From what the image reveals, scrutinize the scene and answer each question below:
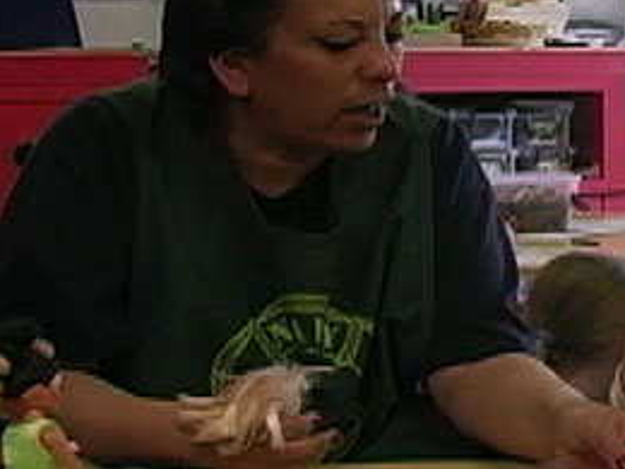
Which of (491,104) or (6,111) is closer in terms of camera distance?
(6,111)

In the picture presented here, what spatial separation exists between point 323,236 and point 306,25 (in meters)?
0.22

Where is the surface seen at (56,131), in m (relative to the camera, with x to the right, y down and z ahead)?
(-0.26, -0.11, 1.78)

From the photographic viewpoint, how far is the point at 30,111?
423 centimetres

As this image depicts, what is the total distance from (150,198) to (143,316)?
4.6 inches

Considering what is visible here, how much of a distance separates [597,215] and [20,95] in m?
1.64

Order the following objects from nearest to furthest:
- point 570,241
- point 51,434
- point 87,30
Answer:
1. point 51,434
2. point 570,241
3. point 87,30

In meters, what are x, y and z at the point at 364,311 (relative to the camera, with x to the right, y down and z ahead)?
(0.05, 0.08, 1.77)

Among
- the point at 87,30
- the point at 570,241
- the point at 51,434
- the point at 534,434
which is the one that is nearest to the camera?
the point at 51,434

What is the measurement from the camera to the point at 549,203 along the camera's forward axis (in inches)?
153

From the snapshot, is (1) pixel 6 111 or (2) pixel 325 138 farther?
(1) pixel 6 111

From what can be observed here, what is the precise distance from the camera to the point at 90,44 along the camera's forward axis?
4953mm

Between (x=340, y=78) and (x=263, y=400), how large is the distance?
417 mm

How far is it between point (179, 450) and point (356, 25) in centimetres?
49

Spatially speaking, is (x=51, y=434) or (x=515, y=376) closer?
(x=51, y=434)

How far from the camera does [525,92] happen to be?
5.29 m

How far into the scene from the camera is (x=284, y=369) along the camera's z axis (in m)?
1.64

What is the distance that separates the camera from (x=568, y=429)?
1.57 m

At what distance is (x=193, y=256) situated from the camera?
175 centimetres

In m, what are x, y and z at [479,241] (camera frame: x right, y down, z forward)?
(0.18, 0.01, 1.84)

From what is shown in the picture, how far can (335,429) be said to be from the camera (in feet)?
5.77

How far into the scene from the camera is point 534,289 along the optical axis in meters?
2.72

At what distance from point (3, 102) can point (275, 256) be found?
2562 millimetres
